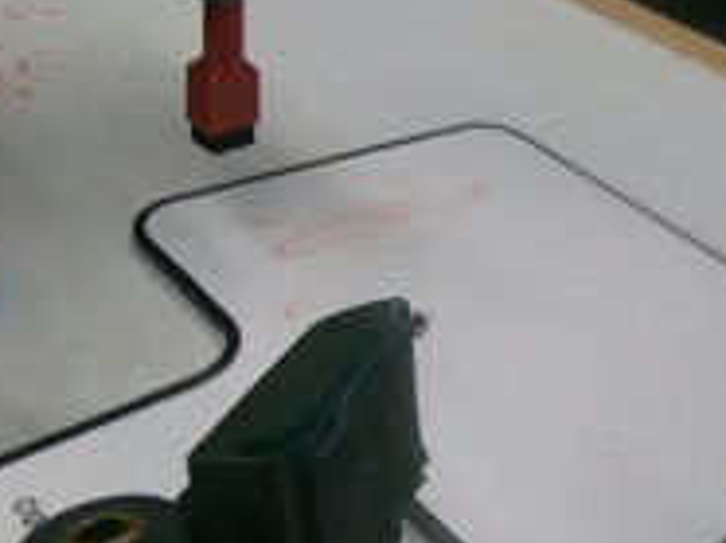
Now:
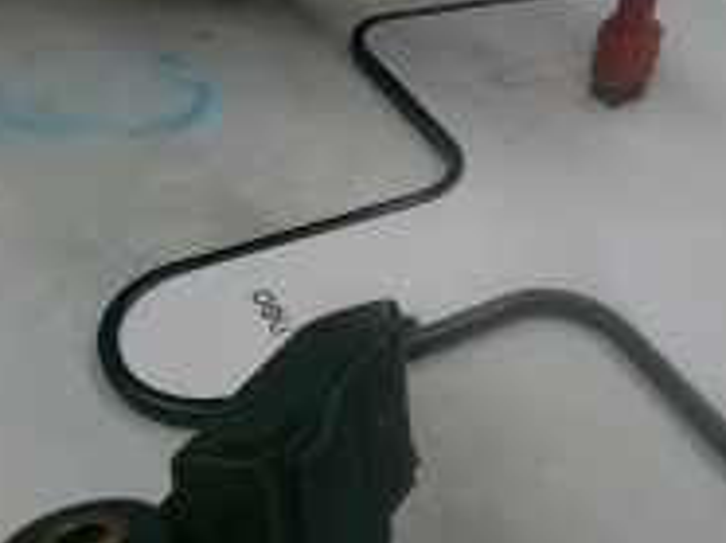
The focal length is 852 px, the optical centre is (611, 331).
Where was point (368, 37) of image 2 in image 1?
[150, 223]
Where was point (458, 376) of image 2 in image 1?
out of view
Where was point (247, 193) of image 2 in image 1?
[18, 398]
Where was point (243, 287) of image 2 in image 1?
[6, 497]
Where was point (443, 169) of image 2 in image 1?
[221, 348]
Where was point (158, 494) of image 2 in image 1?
out of view
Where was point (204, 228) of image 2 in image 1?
out of view
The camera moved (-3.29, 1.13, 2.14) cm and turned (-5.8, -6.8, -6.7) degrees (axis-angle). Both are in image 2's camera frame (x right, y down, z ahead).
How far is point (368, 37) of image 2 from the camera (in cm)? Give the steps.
Same point in image 1: (150, 223)
Lens distortion: small
Corrected for the turn = (150, 223) rotated by (5.8, 6.8, 6.7) degrees = (285, 96)
Shift in x = 285 − 368 = -83 px
Pixels from centre = 285 − 611 = -326 px
Depth = (focal length × move right − pixels from centre × move ahead) ÷ shift = (852 × (-3.29) − (-326) × 2.14) ÷ (-83) = (-2803.08 − (-697.64)) ÷ (-83) = -2105.44 ÷ (-83) = 25.4 cm
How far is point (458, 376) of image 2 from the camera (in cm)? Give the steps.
Same point in image 1: out of view, so can't triangulate
Depth by eye ≈ 17.2 cm
